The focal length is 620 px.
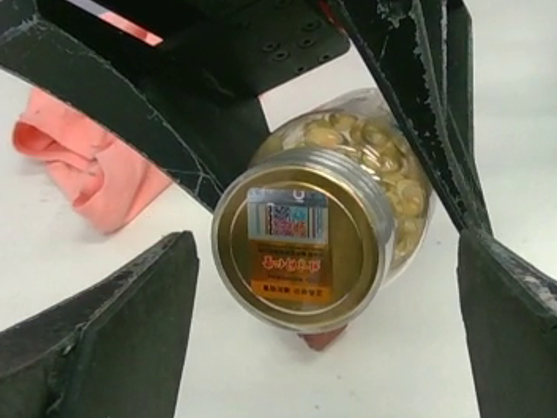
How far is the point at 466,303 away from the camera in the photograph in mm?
134

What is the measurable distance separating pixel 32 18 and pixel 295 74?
96mm

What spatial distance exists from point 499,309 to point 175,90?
0.106 metres

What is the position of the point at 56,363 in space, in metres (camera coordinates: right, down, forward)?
(-0.027, 0.019, 0.079)

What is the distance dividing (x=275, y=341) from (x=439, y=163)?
0.850 feet

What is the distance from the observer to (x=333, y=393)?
35.8cm

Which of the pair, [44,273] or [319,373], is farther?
[44,273]

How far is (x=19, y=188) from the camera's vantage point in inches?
23.41

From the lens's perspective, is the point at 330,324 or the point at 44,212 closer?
the point at 330,324

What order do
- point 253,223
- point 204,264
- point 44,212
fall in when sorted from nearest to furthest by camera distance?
1. point 253,223
2. point 204,264
3. point 44,212

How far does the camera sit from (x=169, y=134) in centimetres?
16.4

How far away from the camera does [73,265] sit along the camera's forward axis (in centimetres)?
50.1

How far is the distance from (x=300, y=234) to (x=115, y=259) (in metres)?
0.383

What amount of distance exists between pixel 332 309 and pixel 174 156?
0.064 m

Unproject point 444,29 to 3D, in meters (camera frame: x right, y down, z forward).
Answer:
(0.046, -0.050, 0.164)

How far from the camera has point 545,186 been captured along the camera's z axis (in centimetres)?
39.5

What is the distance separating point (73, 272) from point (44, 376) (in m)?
0.442

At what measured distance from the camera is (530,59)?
1.564ft

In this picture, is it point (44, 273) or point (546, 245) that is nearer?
point (546, 245)

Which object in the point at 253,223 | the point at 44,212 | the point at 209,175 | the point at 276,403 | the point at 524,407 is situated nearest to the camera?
the point at 524,407

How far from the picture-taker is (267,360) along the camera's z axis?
38.7 centimetres

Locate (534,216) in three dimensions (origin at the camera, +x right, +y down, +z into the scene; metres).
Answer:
(0.164, 0.005, 0.383)

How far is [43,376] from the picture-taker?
0.074 meters
